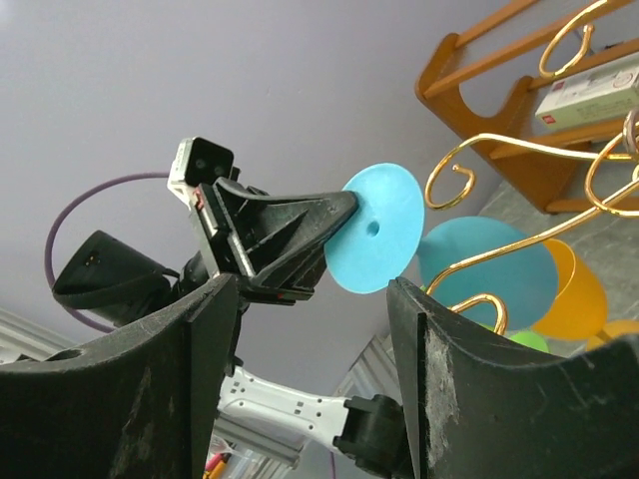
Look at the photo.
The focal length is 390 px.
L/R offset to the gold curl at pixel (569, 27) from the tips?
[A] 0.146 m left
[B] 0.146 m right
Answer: B
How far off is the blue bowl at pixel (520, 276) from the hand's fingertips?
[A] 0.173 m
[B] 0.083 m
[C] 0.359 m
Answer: A
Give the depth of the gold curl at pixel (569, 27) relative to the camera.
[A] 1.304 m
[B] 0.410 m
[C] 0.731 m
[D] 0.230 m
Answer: D
